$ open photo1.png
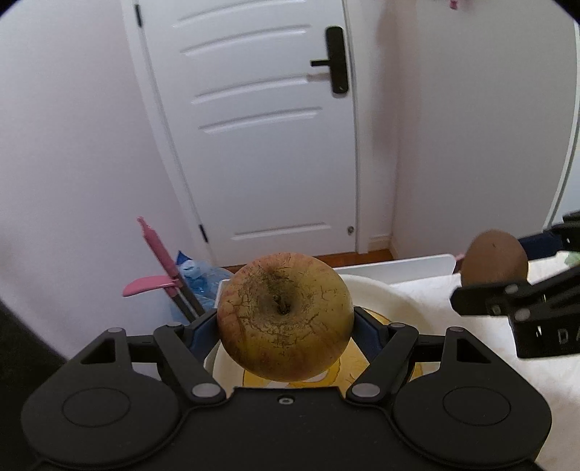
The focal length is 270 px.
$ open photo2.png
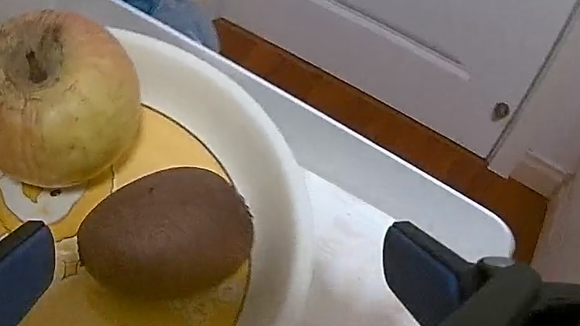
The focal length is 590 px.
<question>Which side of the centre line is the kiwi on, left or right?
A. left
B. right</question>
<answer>A</answer>
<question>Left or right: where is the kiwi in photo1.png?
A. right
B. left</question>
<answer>A</answer>
